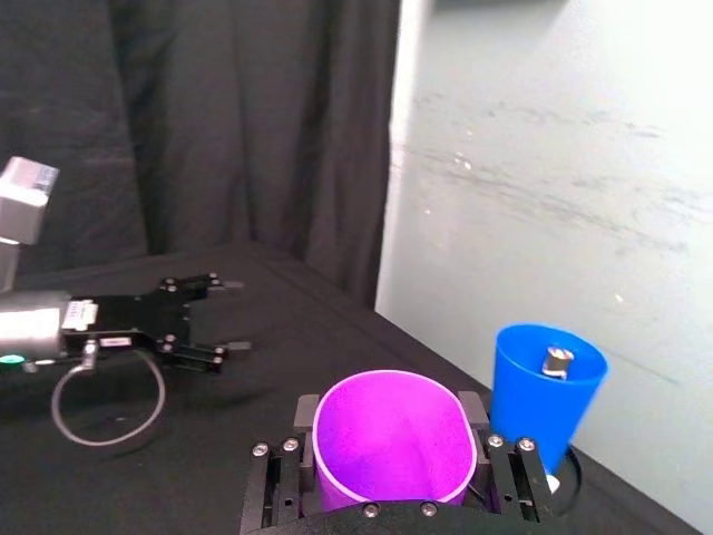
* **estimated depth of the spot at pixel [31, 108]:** 25.0 inches
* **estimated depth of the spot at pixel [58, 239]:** 28.5 inches
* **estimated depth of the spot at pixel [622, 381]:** 26.7 inches
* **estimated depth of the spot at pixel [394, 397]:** 6.4 inches
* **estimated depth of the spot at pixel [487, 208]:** 32.1 inches
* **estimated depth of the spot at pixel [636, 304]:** 25.1 inches
